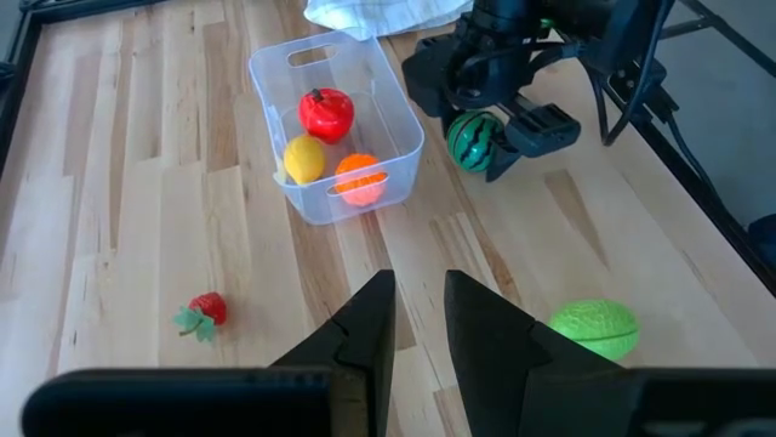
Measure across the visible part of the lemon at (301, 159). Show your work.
True span ≈ 4.3 cm
Endpoints: (283, 159), (326, 159)
Span in the image = 326 - 283 = 43 px
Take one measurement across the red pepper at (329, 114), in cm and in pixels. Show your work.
True span ≈ 6.1 cm
Endpoints: (300, 100), (352, 126)
Span in the image = √((352 - 300)² + (126 - 100)²) = 58 px
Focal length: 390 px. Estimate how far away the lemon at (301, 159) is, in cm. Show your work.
Depth = focal length × true span / span in the image = 390 × 4.3 / 43 = 39.0 cm
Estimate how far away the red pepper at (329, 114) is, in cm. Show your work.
Depth = focal length × true span / span in the image = 390 × 6.1 / 58 = 41.0 cm
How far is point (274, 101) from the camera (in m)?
0.475
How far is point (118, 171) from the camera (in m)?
0.453
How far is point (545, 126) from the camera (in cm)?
30.8
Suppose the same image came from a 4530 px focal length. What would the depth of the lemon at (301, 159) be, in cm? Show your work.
Depth = focal length × true span / span in the image = 4530 × 4.3 / 43 = 453.0 cm
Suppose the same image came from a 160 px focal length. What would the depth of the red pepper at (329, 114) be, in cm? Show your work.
Depth = focal length × true span / span in the image = 160 × 6.1 / 58 = 16.8 cm
